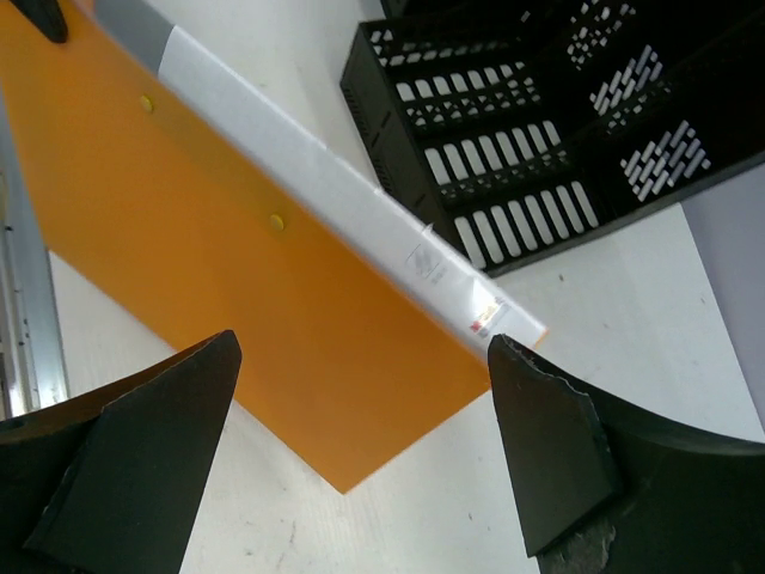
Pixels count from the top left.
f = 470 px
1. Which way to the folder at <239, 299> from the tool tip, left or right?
Measured against the claw, the folder at <239, 299> lies left.
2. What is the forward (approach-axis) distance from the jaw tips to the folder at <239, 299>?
Along where the gripper points, the separation between its tips and the folder at <239, 299> is 8.6 cm.
